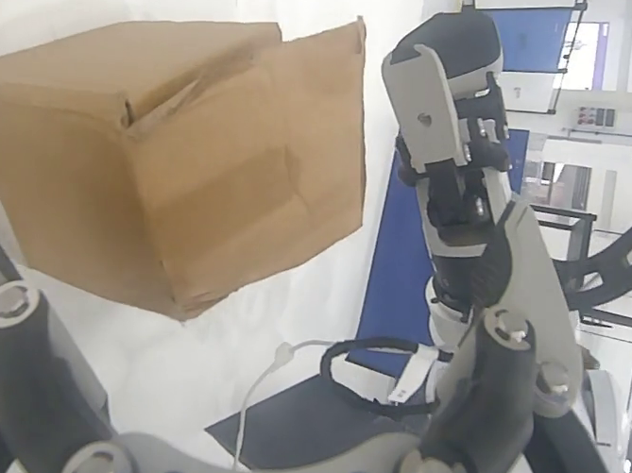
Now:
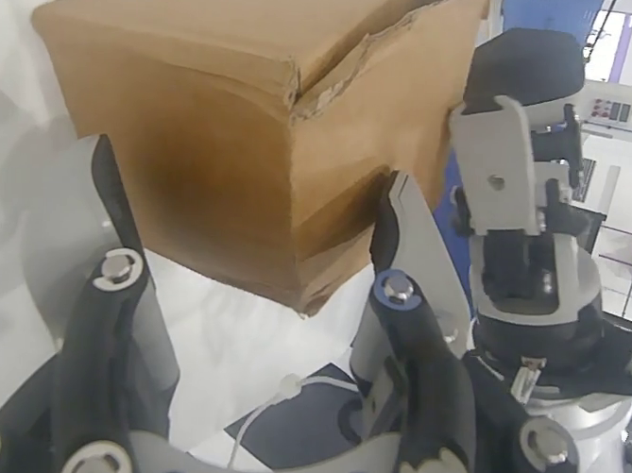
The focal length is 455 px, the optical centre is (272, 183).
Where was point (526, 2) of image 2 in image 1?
[499, 23]
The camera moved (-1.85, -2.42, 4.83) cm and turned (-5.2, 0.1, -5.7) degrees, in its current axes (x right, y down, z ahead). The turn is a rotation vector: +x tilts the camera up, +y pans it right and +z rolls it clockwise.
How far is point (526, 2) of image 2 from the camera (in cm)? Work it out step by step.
In image 1: (499, 23)
Lens distortion: too large to triangulate
Depth ~ 466.6 cm
